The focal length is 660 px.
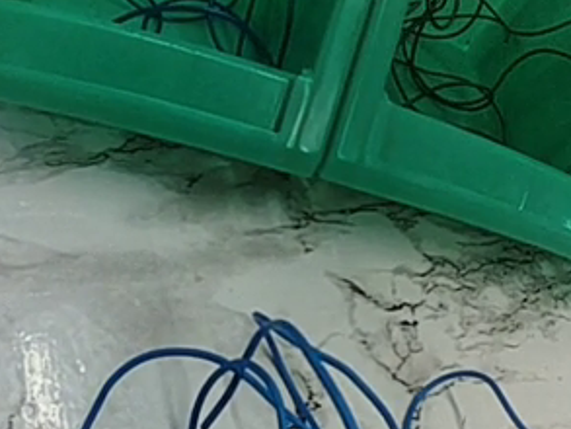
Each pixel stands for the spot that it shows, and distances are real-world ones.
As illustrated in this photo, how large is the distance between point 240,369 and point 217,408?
0.047 ft

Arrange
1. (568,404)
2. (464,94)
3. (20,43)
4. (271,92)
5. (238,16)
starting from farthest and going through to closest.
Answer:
(464,94) → (238,16) → (568,404) → (271,92) → (20,43)

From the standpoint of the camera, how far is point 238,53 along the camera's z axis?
10.36 inches

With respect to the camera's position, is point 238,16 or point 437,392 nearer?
point 437,392

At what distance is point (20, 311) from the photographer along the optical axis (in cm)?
16.2

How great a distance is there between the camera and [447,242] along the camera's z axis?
0.803 ft

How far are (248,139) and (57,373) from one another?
83mm

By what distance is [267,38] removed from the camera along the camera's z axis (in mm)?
271

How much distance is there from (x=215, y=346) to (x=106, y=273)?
3.7 cm

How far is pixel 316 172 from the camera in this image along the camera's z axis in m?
0.198

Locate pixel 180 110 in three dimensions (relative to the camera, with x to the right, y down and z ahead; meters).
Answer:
(-0.030, -0.029, 0.183)

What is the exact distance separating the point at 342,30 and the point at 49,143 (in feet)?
0.321

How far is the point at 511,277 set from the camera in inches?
9.73

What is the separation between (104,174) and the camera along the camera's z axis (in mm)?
203

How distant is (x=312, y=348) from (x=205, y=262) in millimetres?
41

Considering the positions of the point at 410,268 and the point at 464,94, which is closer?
the point at 410,268

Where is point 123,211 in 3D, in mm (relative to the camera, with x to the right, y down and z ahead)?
(-49, -1, 196)

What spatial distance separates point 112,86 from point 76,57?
13 mm

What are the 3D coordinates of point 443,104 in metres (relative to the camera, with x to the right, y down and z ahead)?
(0.074, -0.053, 0.303)

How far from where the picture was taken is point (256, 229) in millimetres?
212

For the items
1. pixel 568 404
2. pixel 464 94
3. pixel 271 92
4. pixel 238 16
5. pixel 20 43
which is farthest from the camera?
pixel 464 94

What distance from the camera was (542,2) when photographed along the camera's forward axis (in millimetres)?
294

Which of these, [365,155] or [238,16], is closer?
[365,155]
